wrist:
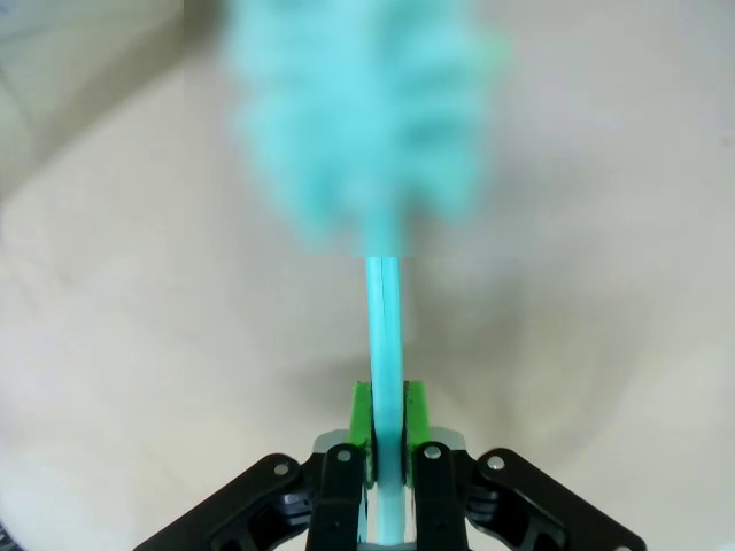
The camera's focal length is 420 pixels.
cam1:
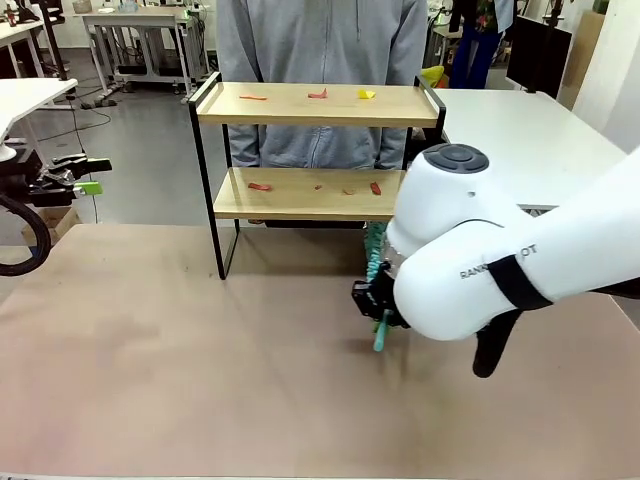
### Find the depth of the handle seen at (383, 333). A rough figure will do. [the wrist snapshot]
roughly 12 cm

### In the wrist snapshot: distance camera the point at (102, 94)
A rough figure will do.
roughly 20 cm

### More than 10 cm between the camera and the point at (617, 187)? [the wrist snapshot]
yes

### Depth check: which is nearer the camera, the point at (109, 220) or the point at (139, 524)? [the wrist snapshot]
the point at (109, 220)

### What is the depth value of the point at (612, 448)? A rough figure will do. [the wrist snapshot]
roughly 18 cm

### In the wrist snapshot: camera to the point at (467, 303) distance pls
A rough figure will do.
roughly 18 cm

